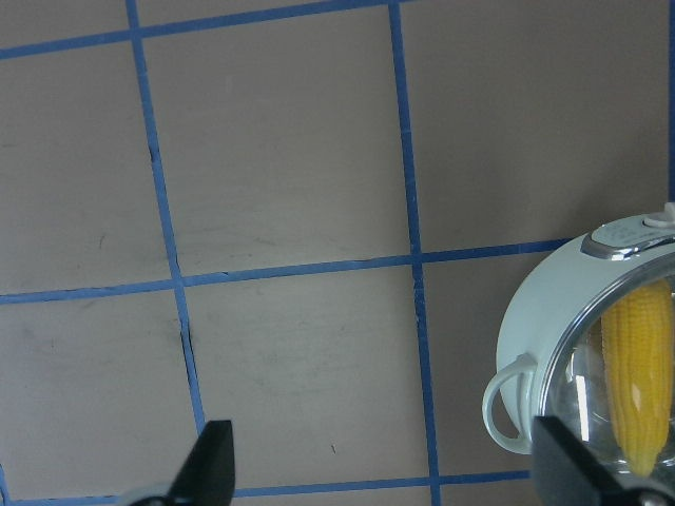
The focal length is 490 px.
Input: Along the approach vector, what's the offset from the TCP to the corn?
Output: about 21.3 centimetres
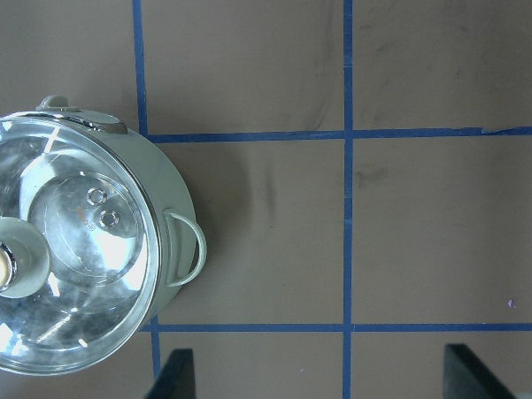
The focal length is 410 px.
Input: Along the approach vector, what's the offset from the TCP to the lid?
Output: about 28.8 centimetres
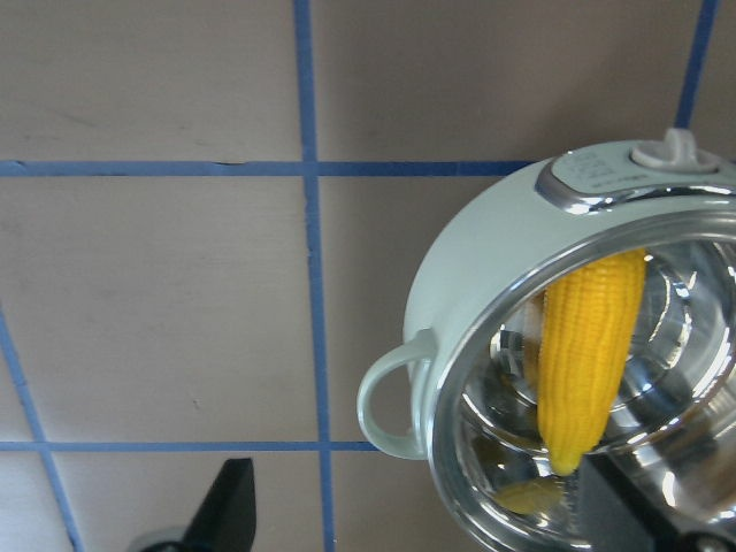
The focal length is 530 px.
Input: Along the approach vector, what's the offset from the TCP to the corn at 591,305?
Output: about 13.0 centimetres
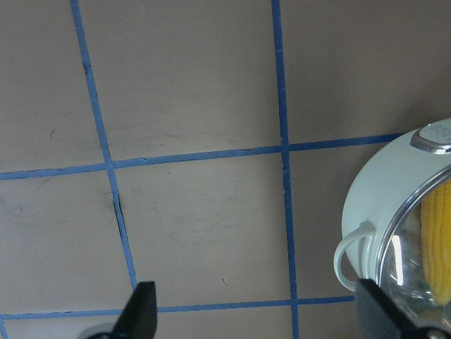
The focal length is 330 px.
Input: Along the approach vector, what's the offset from the TCP to the corn?
Output: about 19.0 centimetres
